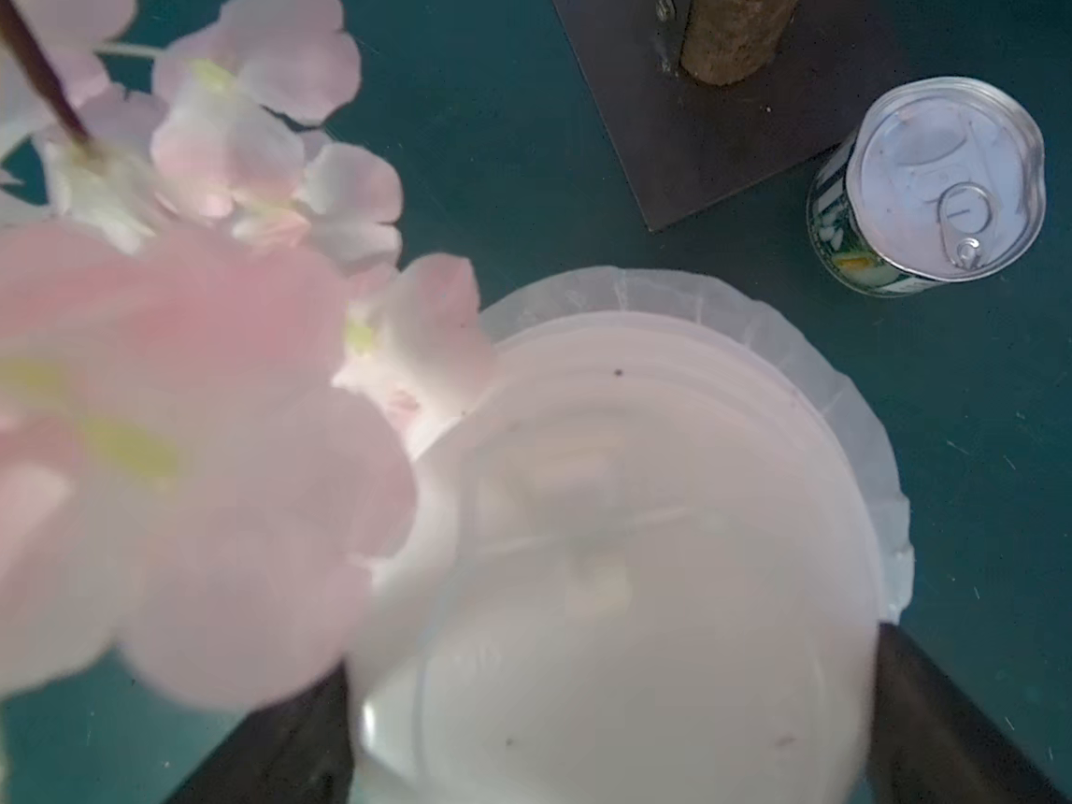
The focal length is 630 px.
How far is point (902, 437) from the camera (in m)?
0.295
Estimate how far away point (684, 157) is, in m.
0.311
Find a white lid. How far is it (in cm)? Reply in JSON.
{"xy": [610, 663], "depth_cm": 8.6}
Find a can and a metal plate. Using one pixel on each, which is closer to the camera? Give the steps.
Can: pixel (928, 192), depth ≈ 24.4 cm
Metal plate: pixel (704, 141), depth ≈ 31.1 cm
Depths: 24.4 < 31.1
Closer: can
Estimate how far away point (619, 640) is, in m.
0.086
